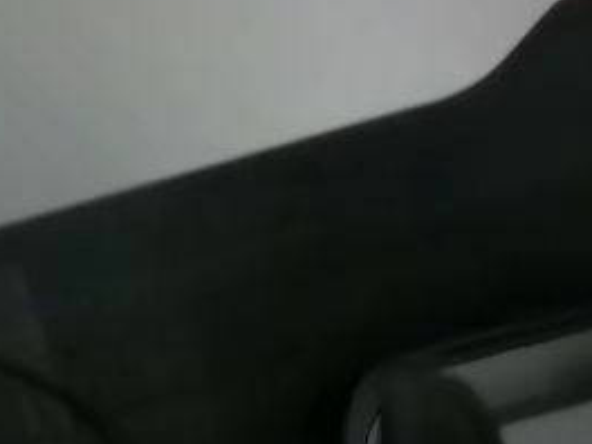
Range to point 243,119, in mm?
That's 481 mm.
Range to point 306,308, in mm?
That's 1502 mm.
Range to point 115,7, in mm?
That's 474 mm.
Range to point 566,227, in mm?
That's 1514 mm.
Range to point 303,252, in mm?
That's 1497 mm.
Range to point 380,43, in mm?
That's 484 mm.
